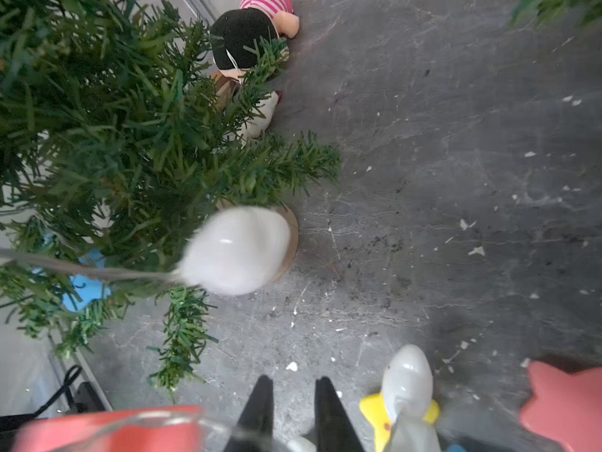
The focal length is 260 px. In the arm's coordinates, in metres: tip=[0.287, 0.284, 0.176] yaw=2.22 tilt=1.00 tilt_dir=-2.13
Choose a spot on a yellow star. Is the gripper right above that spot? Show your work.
Yellow star: pixel (371, 404)
Where the gripper would land: (385, 380)
Error right in the image ≈ -0.018 m
Error up in the image ≈ -0.017 m
Image right, in the arm's axes = (cos(yaw), sin(yaw)) = (cos(2.22), sin(2.22)) = (-0.605, 0.797)
Image up, in the arm's axes = (-sin(yaw), cos(yaw)) = (-0.797, -0.605)
Move = error right × image right + error up × image up = -0.018 × (-0.605, 0.797) + (-0.017) × (-0.797, -0.605) = (0.024, -0.004) m
New position = tip + move = (0.287, 0.284) + (0.024, -0.004) = (0.311, 0.280) m
Length of the move = √(0.024² + (-0.004)²) = 0.024 m
Lined up (within 0.02 m)? 0.024 ≥ 0.02, so no
